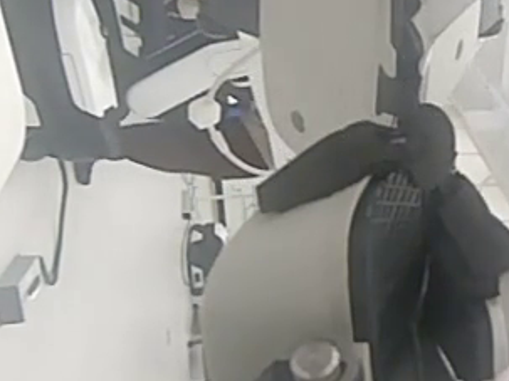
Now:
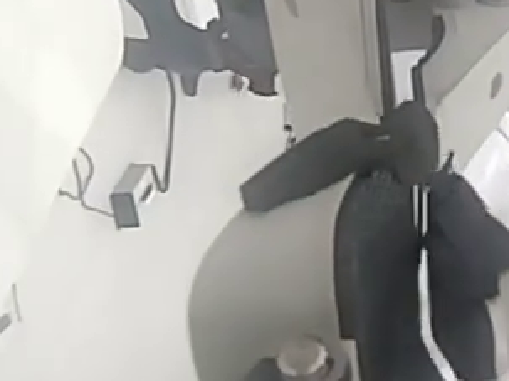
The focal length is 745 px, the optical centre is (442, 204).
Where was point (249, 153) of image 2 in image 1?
[149, 237]
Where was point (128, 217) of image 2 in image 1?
[11, 312]
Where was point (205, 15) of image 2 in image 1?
[102, 103]
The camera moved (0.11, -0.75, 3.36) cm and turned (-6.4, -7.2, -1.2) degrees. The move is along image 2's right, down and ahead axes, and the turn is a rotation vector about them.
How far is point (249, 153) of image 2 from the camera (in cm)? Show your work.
Same point in image 1: (149, 237)
Lens distortion: small
With the camera's turn undone = (149, 237) rotated by (6.4, 7.2, 1.2) degrees = (252, 149)
Parallax in y = 149 - 153 = -4 px, too small to triangulate
Depth: about 406.6 cm
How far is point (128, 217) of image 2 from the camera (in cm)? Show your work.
Same point in image 1: (11, 312)
Lens distortion: small
With the camera's turn undone = (11, 312) rotated by (6.4, 7.2, 1.2) degrees = (130, 217)
Parallax in x = 130 - 128 = 2 px, too small to triangulate
Depth: about 255.0 cm
